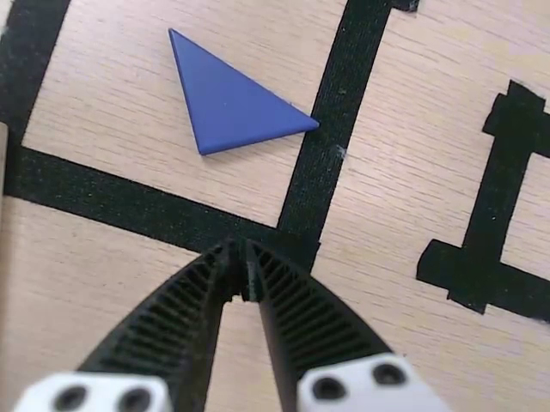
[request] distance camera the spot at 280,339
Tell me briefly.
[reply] Looking through the camera, the spot at 280,339 is about 9.1 cm away.
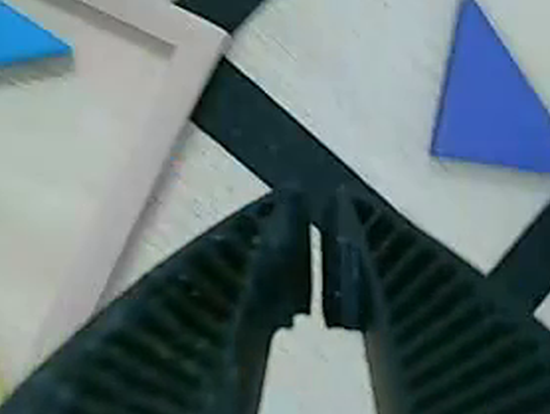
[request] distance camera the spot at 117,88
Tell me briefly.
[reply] Looking through the camera, the spot at 117,88 is about 24.4 cm away.
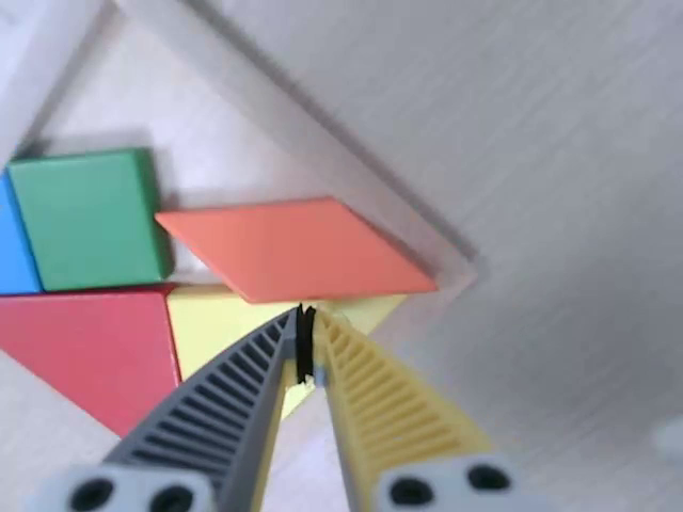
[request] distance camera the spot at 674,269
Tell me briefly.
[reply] Looking through the camera, the spot at 674,269 is about 13.3 cm away.
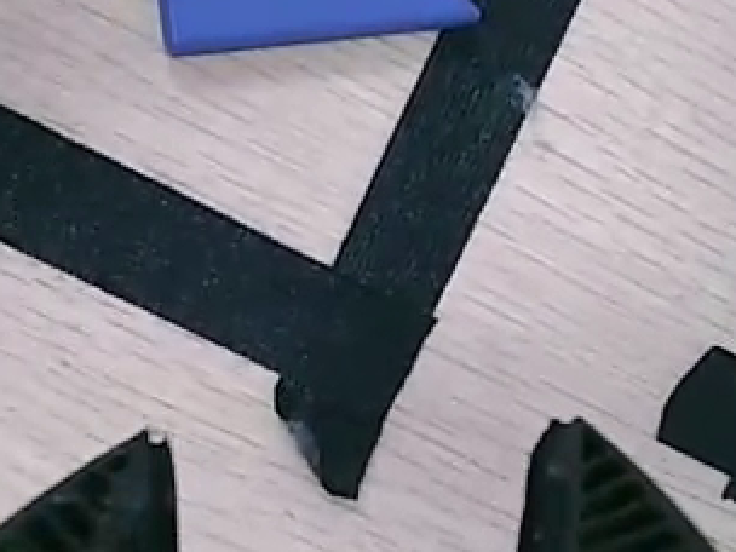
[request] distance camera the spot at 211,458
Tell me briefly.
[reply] Looking through the camera, the spot at 211,458 is about 17.4 cm away.
